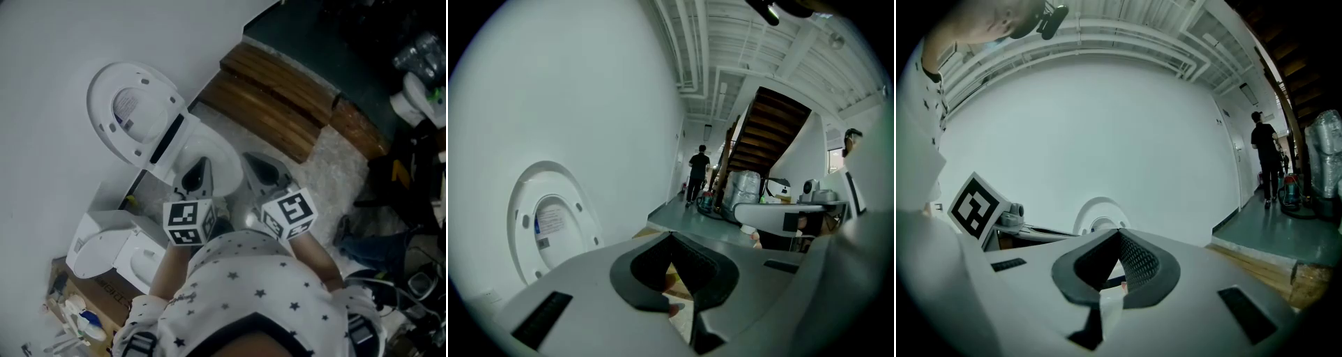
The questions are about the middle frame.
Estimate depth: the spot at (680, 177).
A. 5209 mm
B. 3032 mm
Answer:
B
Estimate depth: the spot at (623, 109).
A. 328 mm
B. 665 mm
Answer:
B
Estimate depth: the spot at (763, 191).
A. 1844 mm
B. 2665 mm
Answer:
A
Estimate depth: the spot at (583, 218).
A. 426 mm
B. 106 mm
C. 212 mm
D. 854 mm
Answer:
A
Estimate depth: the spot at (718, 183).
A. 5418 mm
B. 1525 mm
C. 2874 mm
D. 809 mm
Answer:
C
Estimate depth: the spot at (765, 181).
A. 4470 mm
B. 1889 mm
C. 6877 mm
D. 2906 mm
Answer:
B
